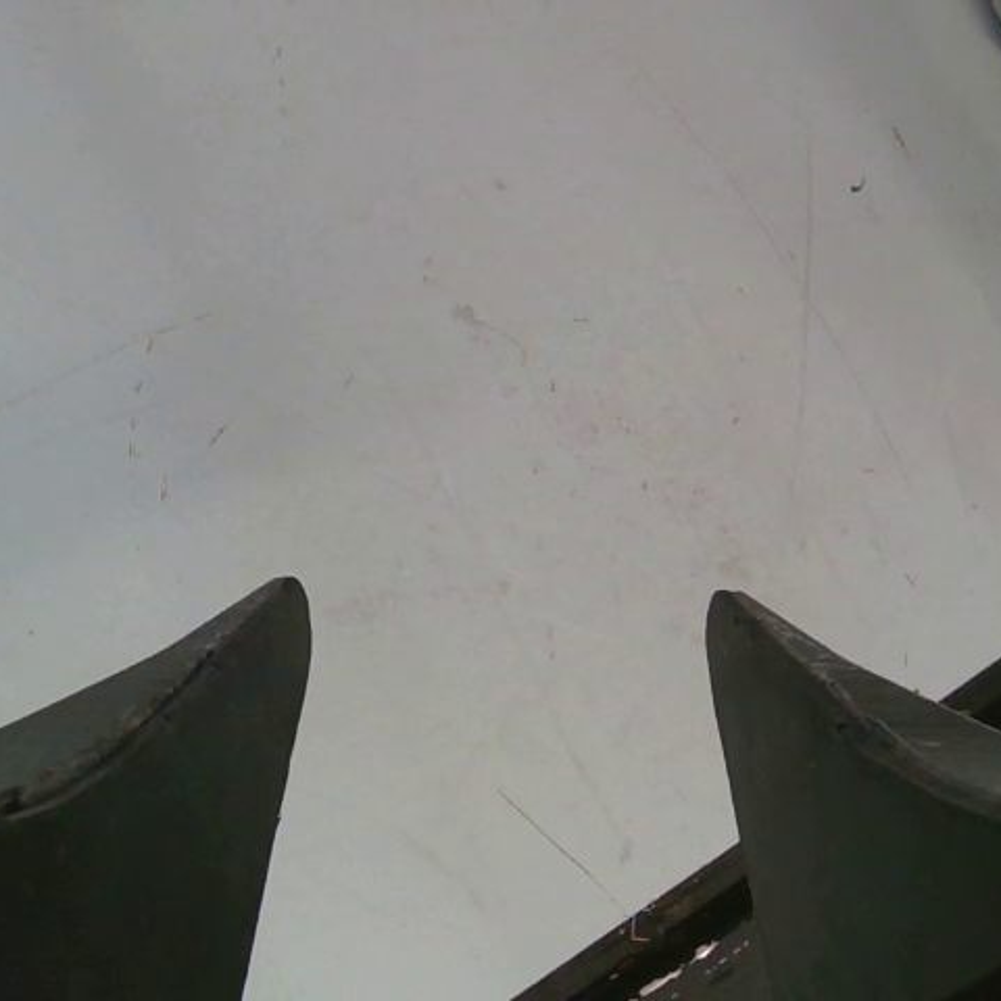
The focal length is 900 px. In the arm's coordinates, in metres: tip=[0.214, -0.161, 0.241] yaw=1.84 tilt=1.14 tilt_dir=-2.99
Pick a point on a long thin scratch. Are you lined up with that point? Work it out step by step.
Long thin scratch: pixel (497, 791)
Going straight down, the gripper lands at: (370, 680)
Error right in the image ≈ 0.055 m
Error up in the image ≈ -0.045 m
Image right, in the arm's axes = (cos(yaw), sin(yaw)) = (cos(1.84), sin(1.84)) = (-0.266, 0.964)
Image up, in the arm's axes = (-sin(yaw), cos(yaw)) = (-0.964, -0.266)
Move = error right · image right + error up · image up = 0.055 · (-0.266, 0.964) + (-0.045) · (-0.964, -0.266) = (0.029, 0.065) m
Target = tip + move = (0.214, -0.161) + (0.029, 0.065) = (0.243, -0.096) m
Length of the move = √(0.029² + 0.065²) = 0.071 m
Lined up (within 0.02 m)? 0.071 ≥ 0.02, so no
